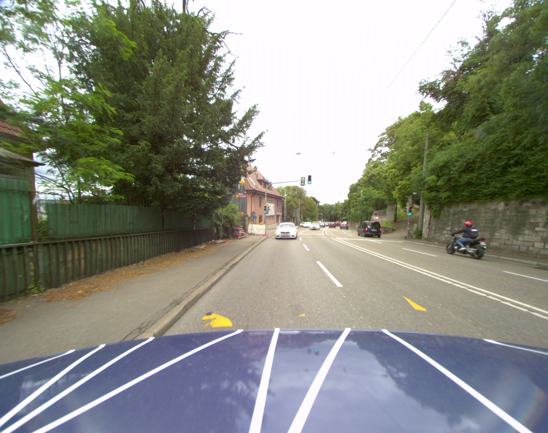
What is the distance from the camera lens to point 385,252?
10423 millimetres

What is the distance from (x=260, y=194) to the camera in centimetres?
3140

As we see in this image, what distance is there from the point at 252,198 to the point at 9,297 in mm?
25285

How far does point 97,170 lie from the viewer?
4679 mm

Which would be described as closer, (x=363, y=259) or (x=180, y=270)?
(x=180, y=270)

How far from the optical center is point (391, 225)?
26934mm

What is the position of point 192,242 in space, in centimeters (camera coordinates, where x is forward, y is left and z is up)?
(1035, 398, -128)

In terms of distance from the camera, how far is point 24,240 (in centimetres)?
368

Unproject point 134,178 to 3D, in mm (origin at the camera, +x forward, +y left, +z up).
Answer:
(6673, 4358, 1165)

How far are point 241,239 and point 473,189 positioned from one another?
15.7 m

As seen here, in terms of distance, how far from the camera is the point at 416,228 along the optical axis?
65.6 ft

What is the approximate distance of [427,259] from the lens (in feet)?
28.0

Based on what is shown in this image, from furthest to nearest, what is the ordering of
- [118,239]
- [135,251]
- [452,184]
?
[452,184], [135,251], [118,239]

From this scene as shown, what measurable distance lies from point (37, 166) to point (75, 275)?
5222 millimetres

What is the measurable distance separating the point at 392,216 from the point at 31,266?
35.5 meters

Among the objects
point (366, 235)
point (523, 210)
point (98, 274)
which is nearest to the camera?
point (98, 274)

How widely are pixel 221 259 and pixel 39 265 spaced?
505cm

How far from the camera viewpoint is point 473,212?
13.1 metres

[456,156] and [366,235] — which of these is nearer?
[456,156]

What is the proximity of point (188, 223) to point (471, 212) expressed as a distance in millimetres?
17119

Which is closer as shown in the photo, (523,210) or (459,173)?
(523,210)

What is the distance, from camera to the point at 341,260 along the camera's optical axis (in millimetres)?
8064

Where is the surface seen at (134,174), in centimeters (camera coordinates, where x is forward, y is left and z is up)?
(611, 396, 119)
